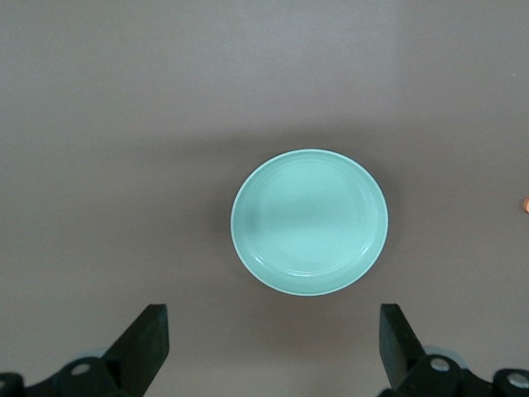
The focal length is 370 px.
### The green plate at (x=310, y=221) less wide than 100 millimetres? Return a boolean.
false

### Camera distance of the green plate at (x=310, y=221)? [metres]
0.479

